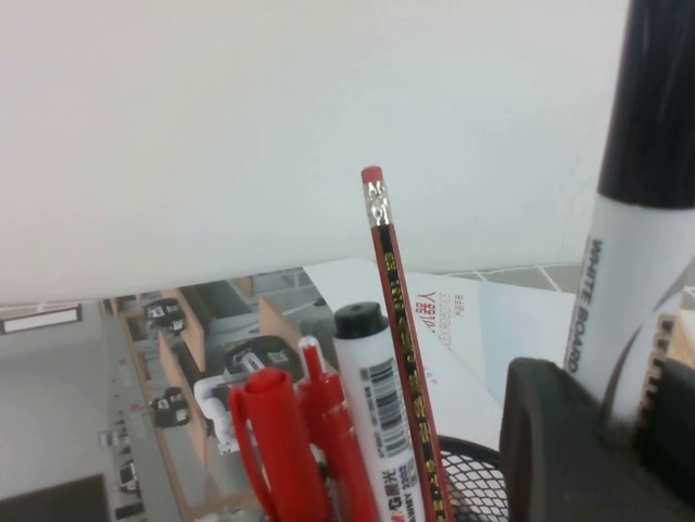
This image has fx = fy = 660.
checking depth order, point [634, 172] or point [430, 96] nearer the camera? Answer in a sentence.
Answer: Point [634, 172] is closer.
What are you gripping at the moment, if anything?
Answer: A whiteboard marker.
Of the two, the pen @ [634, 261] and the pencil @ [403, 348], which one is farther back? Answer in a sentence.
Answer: The more distant is the pencil.
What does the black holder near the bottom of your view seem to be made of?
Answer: It seems to be made of metal mesh.
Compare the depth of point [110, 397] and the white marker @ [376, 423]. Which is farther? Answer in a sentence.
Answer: Point [110, 397] is deeper.
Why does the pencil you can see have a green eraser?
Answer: Its eraser is red, not green.
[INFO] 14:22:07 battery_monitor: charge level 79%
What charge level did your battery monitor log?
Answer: The battery monitor logged a charge level of 79%.
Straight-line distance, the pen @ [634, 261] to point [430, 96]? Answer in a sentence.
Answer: My estimate is 12.9 in.
